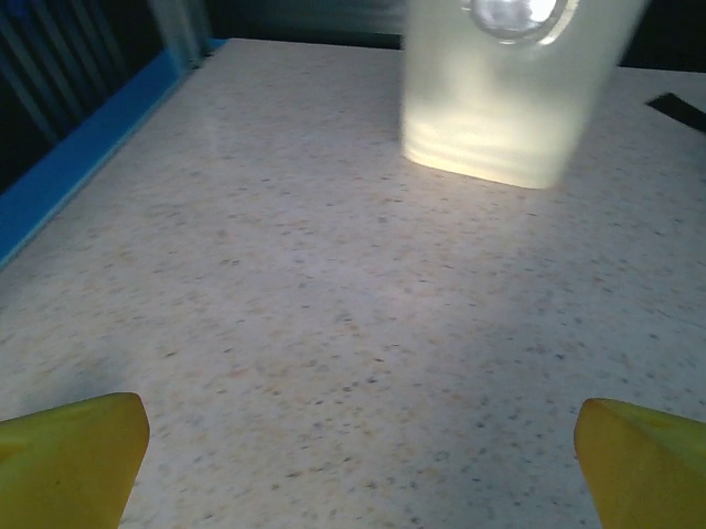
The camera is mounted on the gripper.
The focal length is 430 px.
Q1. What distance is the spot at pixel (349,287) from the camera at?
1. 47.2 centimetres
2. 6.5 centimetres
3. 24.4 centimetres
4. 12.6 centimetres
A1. 3. 24.4 centimetres

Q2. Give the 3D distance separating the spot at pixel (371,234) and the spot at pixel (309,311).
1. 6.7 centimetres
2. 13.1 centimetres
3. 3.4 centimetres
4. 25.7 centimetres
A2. 1. 6.7 centimetres

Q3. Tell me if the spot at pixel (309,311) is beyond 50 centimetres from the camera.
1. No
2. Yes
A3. 1. No

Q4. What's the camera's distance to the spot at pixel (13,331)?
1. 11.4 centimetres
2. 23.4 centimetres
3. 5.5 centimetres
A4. 2. 23.4 centimetres

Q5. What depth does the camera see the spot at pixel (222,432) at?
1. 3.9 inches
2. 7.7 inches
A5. 2. 7.7 inches

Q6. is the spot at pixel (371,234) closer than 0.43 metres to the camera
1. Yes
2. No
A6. 1. Yes

